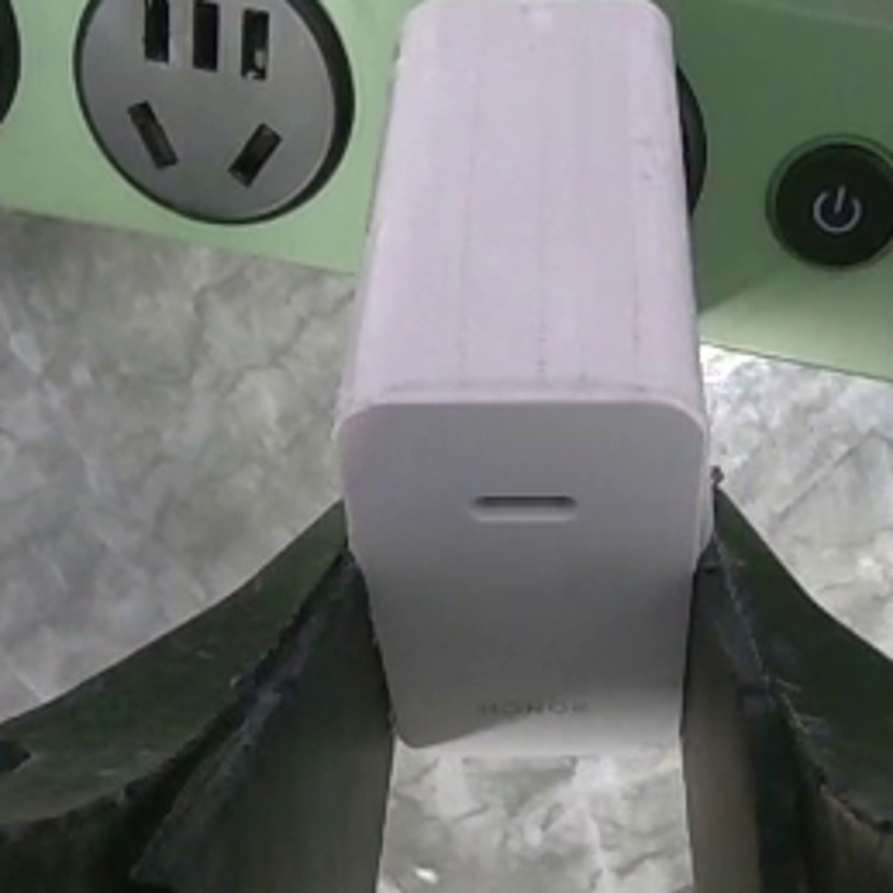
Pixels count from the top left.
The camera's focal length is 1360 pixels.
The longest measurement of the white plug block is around 7.5 cm.
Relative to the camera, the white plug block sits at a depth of 10.2 cm.
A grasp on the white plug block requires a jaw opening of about 2.7 cm.
